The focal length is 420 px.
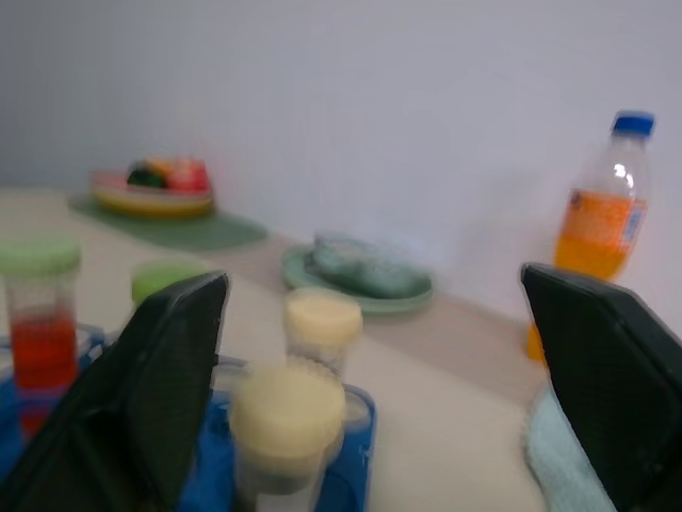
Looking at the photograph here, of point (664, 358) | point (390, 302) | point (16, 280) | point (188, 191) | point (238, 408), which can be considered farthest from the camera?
point (188, 191)

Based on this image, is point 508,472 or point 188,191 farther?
point 188,191

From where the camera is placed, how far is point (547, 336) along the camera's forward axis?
88 mm

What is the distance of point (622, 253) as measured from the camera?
0.367m

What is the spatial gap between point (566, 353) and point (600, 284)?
15 mm

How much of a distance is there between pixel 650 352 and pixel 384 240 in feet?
1.785

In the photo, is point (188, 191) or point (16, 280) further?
point (188, 191)

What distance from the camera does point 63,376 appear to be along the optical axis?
0.696ft

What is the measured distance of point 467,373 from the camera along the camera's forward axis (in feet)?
1.253

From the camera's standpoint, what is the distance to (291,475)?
0.116m

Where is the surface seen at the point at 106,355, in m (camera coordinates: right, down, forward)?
(-0.034, 0.015, 0.062)

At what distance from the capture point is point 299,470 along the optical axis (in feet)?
0.380

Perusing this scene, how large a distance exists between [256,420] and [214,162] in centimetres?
71.3

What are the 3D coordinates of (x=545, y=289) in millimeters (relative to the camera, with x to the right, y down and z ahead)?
(44, 7, 87)

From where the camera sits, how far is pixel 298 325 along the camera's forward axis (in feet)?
0.572

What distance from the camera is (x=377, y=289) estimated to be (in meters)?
0.467

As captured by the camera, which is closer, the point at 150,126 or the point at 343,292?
the point at 343,292

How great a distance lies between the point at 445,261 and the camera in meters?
0.559

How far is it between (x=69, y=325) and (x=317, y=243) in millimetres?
339

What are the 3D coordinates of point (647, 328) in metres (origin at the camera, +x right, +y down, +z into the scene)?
(0.049, 0.011, 0.065)

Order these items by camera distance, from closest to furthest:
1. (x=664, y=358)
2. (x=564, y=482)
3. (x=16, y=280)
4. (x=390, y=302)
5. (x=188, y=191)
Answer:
1. (x=664, y=358)
2. (x=16, y=280)
3. (x=564, y=482)
4. (x=390, y=302)
5. (x=188, y=191)

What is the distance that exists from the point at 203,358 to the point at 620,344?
0.239 feet
